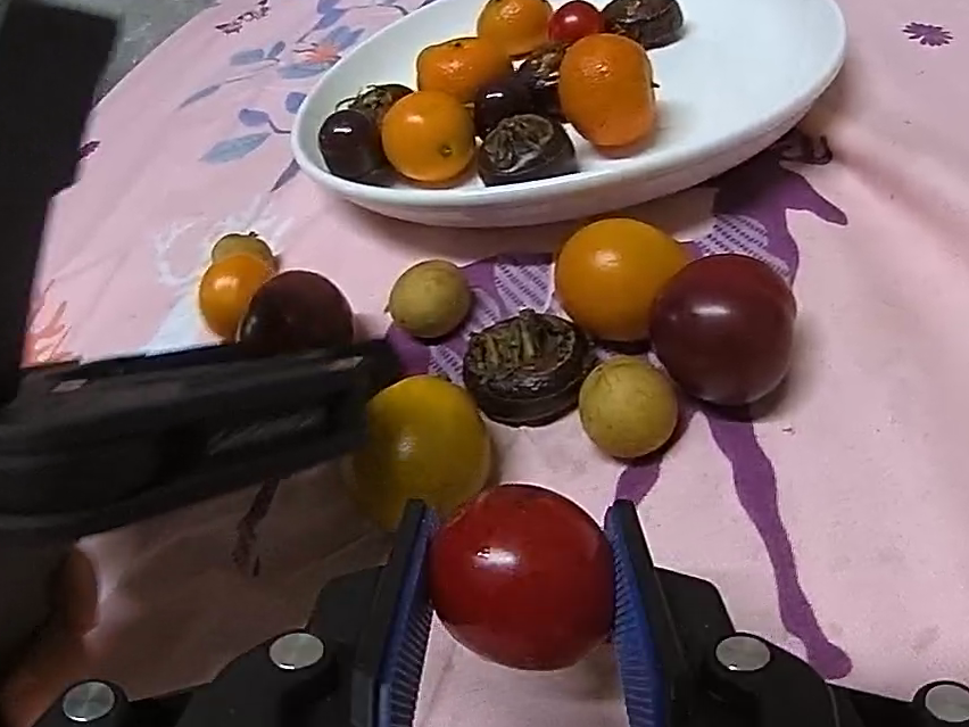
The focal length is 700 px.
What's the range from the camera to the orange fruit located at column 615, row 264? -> 0.193 m
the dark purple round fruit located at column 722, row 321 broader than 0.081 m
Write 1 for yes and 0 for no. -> 0
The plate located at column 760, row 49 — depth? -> 0.296 m
